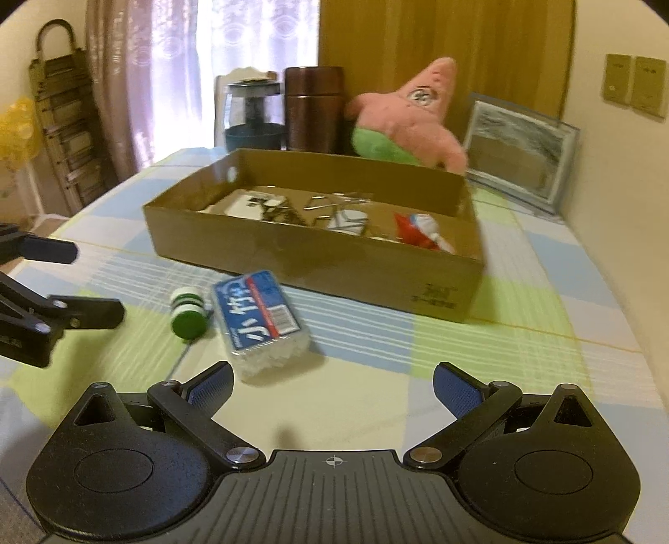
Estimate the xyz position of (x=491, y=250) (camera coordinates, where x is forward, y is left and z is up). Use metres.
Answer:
(0.354, -0.195, 0.048)

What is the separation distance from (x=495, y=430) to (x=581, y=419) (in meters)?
0.028

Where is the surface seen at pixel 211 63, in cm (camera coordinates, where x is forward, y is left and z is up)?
(118.2, 61.4, 113.1)

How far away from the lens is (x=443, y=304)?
251mm

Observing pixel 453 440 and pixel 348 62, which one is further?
pixel 348 62

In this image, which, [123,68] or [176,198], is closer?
[176,198]

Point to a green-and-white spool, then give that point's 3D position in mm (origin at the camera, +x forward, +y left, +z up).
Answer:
(188, 312), at (224, 113, -18)

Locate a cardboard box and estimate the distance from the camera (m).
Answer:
(318,267), 0.262 m

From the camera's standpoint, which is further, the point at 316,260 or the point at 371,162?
the point at 371,162

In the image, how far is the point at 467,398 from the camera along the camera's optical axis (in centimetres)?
9.7

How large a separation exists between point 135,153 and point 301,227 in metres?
1.990

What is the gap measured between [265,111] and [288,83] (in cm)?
8.4

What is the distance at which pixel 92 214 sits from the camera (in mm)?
402

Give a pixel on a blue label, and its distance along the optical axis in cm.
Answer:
(257, 316), 21.6 cm

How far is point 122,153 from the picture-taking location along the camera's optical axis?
1.586m

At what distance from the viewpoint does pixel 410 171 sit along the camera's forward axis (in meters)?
0.391

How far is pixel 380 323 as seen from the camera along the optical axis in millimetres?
257

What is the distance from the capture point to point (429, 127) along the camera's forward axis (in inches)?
17.29

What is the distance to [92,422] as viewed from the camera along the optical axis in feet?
0.202

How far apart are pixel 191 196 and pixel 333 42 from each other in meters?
0.412
